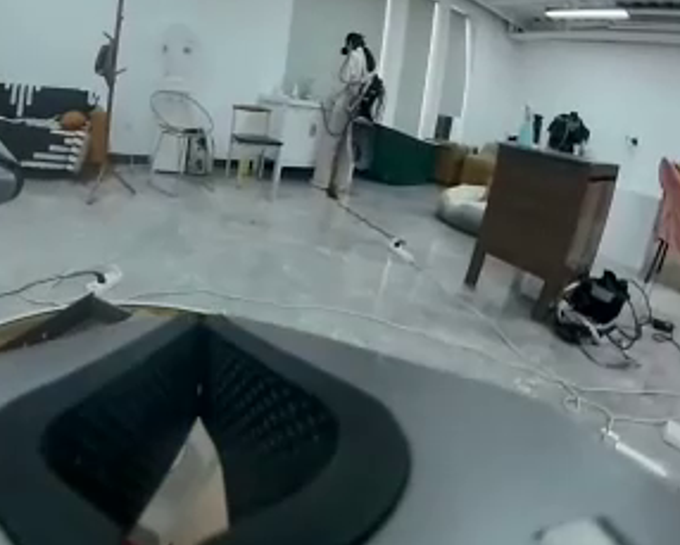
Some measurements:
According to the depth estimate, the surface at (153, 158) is 2.70 m from the camera.
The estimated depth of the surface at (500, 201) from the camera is 1.90 m.
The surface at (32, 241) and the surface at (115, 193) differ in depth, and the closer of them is the surface at (32, 241).
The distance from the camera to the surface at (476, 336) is 1.64 m.
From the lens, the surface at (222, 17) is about 2.60 m away.
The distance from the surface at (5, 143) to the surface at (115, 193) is 0.88 m.
